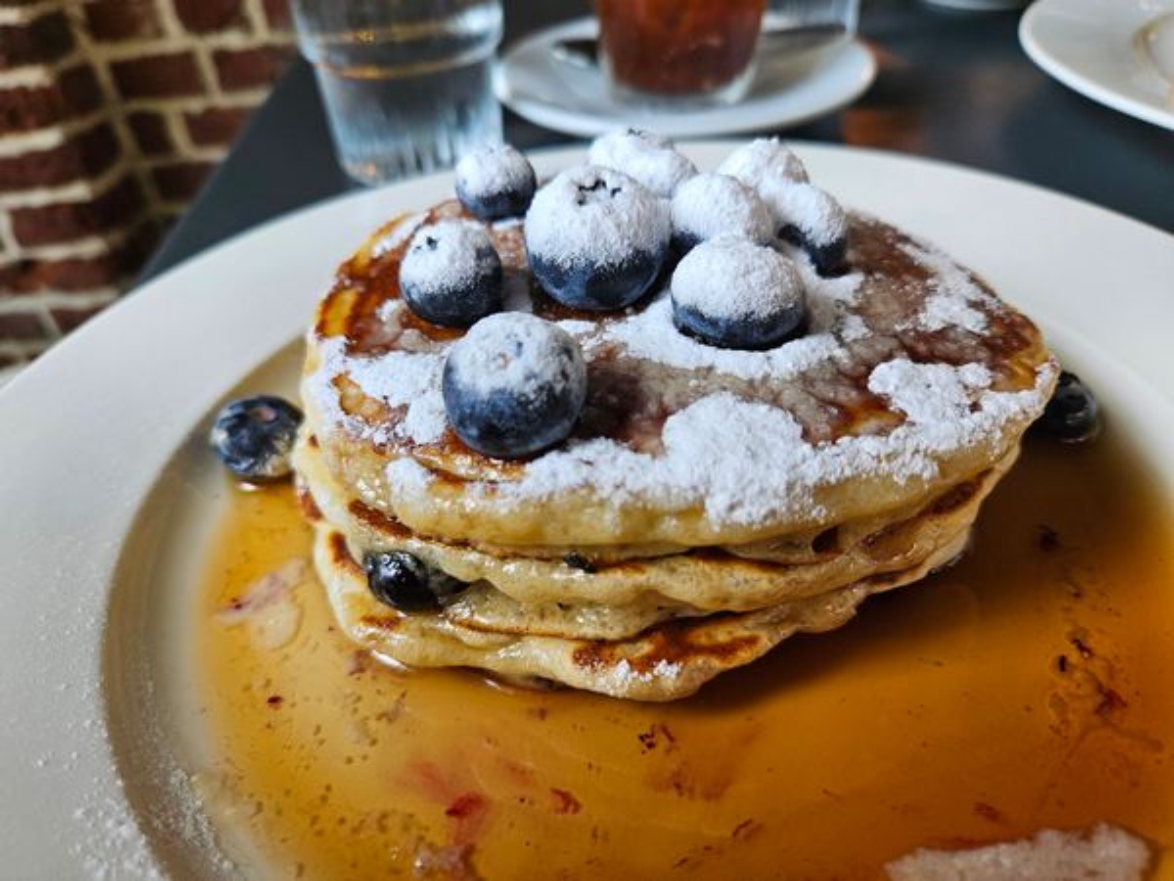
I'd like to know the width of the blueberry at (x=595, y=237). Measure in cm.
Answer: Looks like 1.9 centimeters.
Let me know the length of the top pancake at (x=685, y=402). Measure in cm.
Answer: Best guess, 9.6 centimeters.
Find the distance between the blueberry at (x=595, y=237) and the camera. Measure in cm.
Answer: I'd estimate 22.5 centimeters.
Say the depth of the top pancake at (x=685, y=402). Measure in cm.
Answer: It's roughly 21.7 centimeters from the lens.
